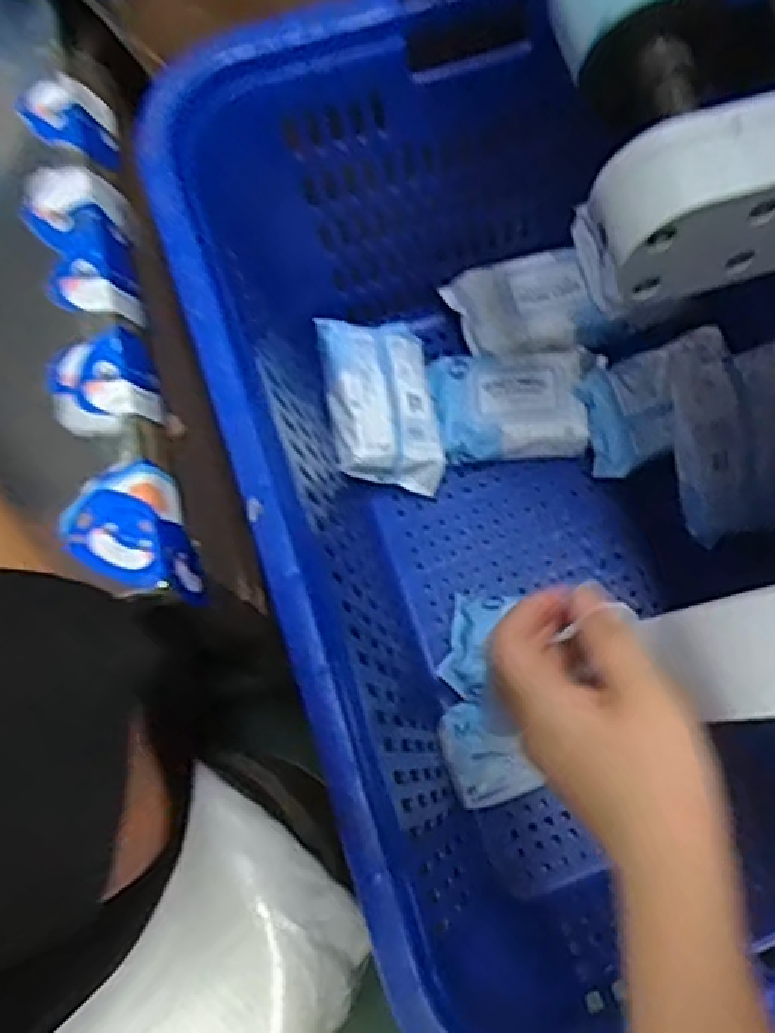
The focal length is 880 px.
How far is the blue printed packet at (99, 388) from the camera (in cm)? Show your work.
Edges: (51, 397), (156, 371)
True size ≈ 6.9 cm
Size in pixels = √((156 - 51)² + (397 - 371)²) = 108 px
Distance from the camera = focal length · true size / size in pixels = 880 · 6.9 / 108 = 56.2 cm
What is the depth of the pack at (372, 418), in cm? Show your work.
Edges: (388, 324), (420, 496)
True size ≈ 17.3 cm
Size in pixels = √((420 - 388)² + (496 - 324)²) = 175 px
Distance from the camera = focal length · true size / size in pixels = 880 · 17.3 / 175 = 87.0 cm
